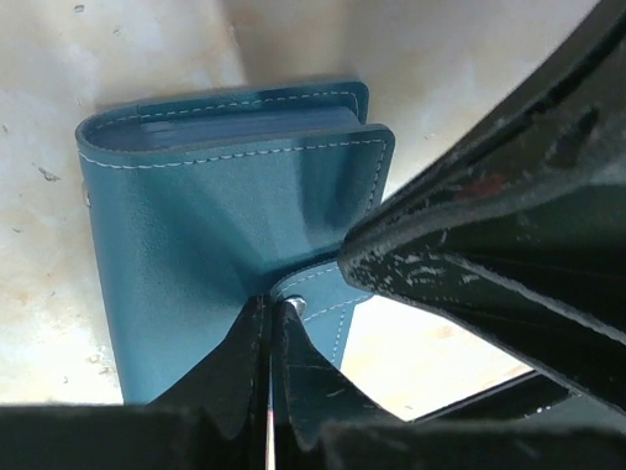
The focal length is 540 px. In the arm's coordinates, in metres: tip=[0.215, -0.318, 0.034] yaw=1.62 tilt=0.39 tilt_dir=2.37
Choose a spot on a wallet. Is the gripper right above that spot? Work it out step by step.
Wallet: pixel (236, 177)
Where the gripper would land: (248, 268)
Error right in the image ≈ -0.008 m
Error up in the image ≈ 0.044 m
Image right, in the arm's axes = (cos(yaw), sin(yaw)) = (cos(1.62), sin(1.62)) = (-0.049, 0.999)
Image up, in the arm's axes = (-sin(yaw), cos(yaw)) = (-0.999, -0.049)
Move = error right * image right + error up * image up = -0.008 * (-0.049, 0.999) + 0.044 * (-0.999, -0.049) = (-0.044, -0.010) m
New position = tip + move = (0.215, -0.318) + (-0.044, -0.010) = (0.171, -0.328) m
Length of the move = sqrt((-0.044)^2 + (-0.010)^2) = 0.045 m
Lined up (within 0.02 m)? 0.045 >= 0.02, so no
